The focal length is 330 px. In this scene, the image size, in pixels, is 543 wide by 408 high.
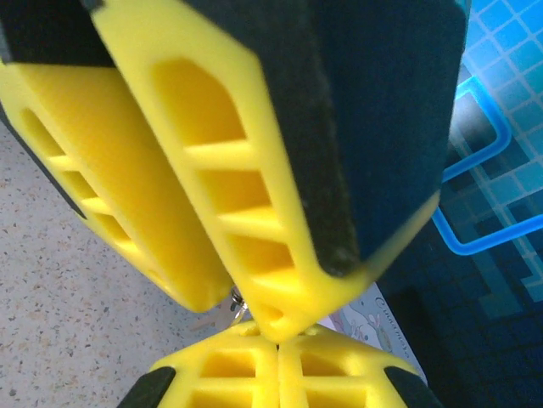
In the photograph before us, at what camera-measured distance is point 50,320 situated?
23.8cm

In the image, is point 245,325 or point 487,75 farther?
point 487,75

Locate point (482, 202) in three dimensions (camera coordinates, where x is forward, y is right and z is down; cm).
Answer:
(48.7, 31.0, -0.7)

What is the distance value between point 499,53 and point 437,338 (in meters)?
0.438

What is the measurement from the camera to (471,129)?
1.618ft

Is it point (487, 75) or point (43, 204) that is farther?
point (487, 75)

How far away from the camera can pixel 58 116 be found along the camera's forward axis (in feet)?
0.165

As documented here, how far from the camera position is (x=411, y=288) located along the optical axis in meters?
0.550

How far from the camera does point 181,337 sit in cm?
30.1

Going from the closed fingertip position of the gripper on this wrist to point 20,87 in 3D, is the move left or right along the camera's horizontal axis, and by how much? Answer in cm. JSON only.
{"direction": "left", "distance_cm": 3.9}

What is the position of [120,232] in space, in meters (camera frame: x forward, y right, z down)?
(0.067, -0.031, 0.005)

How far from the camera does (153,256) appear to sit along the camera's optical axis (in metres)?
0.065

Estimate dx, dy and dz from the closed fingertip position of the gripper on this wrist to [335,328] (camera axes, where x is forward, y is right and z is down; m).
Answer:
(0.234, 0.061, 0.085)

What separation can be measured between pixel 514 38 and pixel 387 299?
0.434 m

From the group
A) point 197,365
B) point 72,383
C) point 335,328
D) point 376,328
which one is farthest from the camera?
point 376,328

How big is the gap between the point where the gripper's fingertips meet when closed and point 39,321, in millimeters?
224

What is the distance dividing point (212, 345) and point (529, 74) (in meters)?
0.563

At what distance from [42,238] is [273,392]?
0.895 ft

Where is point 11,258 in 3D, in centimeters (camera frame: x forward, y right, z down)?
(24.0, -19.1, 3.7)

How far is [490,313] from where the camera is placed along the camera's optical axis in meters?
0.482

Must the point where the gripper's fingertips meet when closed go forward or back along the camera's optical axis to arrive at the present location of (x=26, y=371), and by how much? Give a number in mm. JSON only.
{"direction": "forward", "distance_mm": 124}

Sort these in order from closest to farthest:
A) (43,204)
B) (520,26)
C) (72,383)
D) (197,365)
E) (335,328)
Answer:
(197,365)
(72,383)
(43,204)
(335,328)
(520,26)

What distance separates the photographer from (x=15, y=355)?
8.55 inches

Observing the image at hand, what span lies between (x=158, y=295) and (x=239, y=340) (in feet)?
0.839

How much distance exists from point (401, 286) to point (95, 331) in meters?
0.471

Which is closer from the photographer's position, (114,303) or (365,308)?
(114,303)

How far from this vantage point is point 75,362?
237 mm
